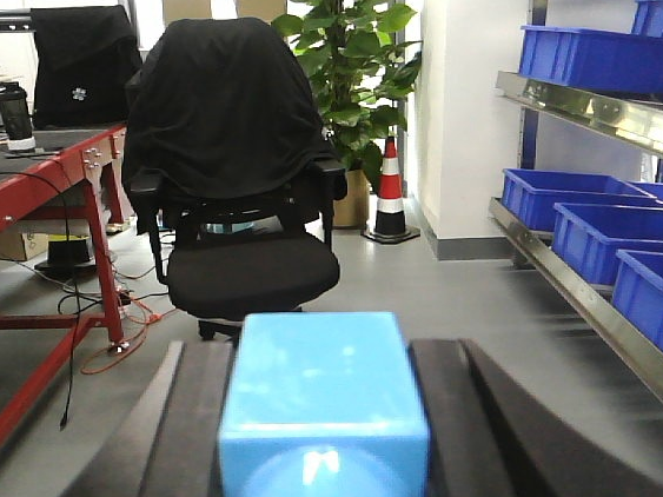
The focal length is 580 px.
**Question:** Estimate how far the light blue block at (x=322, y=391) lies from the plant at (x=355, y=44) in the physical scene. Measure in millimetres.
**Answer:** 2756 millimetres.

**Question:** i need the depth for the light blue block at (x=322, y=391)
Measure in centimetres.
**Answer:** 8.6 centimetres.

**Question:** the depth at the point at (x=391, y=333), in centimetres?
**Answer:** 10.2 centimetres.

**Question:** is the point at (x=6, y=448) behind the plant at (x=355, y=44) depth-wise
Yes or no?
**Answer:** No.

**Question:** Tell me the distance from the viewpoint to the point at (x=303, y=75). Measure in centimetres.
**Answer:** 190.5 centimetres.

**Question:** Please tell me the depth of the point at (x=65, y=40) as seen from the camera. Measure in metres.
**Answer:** 1.977 metres.

